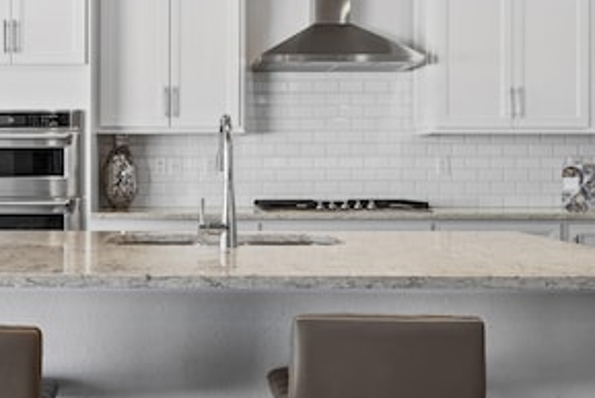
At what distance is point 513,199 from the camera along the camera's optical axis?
18.0 ft

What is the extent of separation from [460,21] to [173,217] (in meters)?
1.89

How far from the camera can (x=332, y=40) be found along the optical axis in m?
4.90

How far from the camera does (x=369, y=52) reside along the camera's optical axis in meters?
4.83

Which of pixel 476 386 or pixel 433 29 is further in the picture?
pixel 433 29

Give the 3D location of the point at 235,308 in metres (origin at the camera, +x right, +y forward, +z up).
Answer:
(-0.17, 2.39, -0.29)

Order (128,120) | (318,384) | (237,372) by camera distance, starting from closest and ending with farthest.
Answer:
(318,384), (237,372), (128,120)

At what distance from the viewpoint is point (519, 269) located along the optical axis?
2198mm

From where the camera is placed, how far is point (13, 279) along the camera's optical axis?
6.34 feet

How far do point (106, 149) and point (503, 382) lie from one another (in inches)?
122

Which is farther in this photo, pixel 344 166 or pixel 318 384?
pixel 344 166

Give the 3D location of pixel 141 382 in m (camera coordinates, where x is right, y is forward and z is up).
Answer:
(-0.41, 2.36, -0.48)

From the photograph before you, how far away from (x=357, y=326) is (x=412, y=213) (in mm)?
2779

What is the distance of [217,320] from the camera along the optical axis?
239 centimetres

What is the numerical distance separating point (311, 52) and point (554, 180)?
171cm

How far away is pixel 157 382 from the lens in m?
2.37

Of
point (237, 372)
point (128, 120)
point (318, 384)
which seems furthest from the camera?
point (128, 120)

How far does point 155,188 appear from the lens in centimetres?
517

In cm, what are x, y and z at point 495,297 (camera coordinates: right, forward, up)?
(51, 248, -26)

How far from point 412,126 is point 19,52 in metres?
2.31

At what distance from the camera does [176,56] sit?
4779 millimetres

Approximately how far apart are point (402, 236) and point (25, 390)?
1.58 metres
